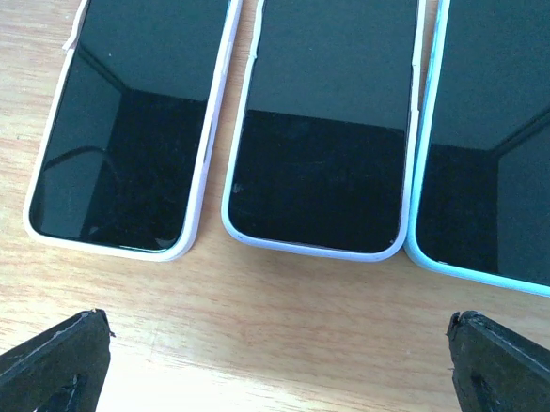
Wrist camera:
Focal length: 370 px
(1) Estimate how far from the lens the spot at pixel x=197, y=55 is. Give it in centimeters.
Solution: Somewhere near 16.7 centimeters.
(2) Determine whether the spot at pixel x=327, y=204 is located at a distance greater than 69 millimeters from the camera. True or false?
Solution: true
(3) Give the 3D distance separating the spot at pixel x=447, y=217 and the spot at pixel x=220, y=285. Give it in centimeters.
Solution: It comes to 9.7 centimeters.
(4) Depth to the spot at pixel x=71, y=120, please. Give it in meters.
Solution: That's 0.164 meters.
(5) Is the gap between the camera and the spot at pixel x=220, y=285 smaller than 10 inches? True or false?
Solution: true
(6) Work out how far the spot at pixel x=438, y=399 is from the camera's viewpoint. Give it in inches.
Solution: Maybe 5.6 inches.
